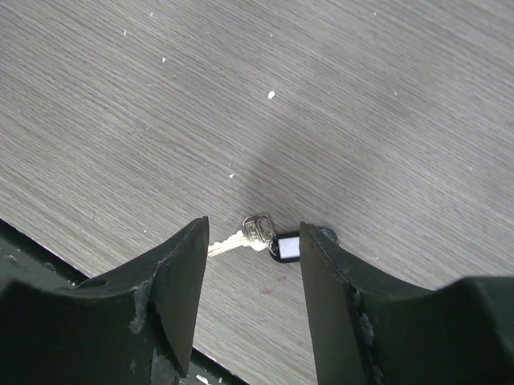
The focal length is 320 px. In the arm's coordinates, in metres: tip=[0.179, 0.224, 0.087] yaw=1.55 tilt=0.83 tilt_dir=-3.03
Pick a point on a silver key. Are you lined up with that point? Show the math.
Silver key: pixel (255, 234)
Spot straight below the gripper: (268, 212)
Gap right in the picture: about -0.010 m
Gap up in the picture: about -0.016 m
Picture right, in the arm's axes = (cos(yaw), sin(yaw)) = (cos(1.55), sin(1.55)) = (0.021, 1.000)
Picture up, in the arm's axes = (-sin(yaw), cos(yaw)) = (-1.000, 0.021)
Move = gap right * picture right + gap up * picture up = -0.010 * (0.021, 1.000) + (-0.016) * (-1.000, 0.021) = (0.016, -0.010) m
Target = tip + move = (0.179, 0.224) + (0.016, -0.010) = (0.195, 0.214) m
Distance to move = sqrt(0.016^2 + (-0.010)^2) = 0.019 m
Lined up (within 0.02 m)? 0.019 < 0.02, so yes
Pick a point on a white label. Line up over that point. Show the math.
White label: pixel (287, 245)
Spot straight below the gripper: (268, 212)
Gap right in the picture: about 0.013 m
Gap up in the picture: about -0.022 m
Picture right, in the arm's axes = (cos(yaw), sin(yaw)) = (cos(1.55), sin(1.55)) = (0.021, 1.000)
Picture up, in the arm's axes = (-sin(yaw), cos(yaw)) = (-1.000, 0.021)
Move = gap right * picture right + gap up * picture up = 0.013 * (0.021, 1.000) + (-0.022) * (-1.000, 0.021) = (0.022, 0.013) m
Target = tip + move = (0.179, 0.224) + (0.022, 0.013) = (0.201, 0.237) m
Distance to move = sqrt(0.022^2 + 0.013^2) = 0.026 m
Lined up already (within 0.02 m)? 0.026 >= 0.02, so no
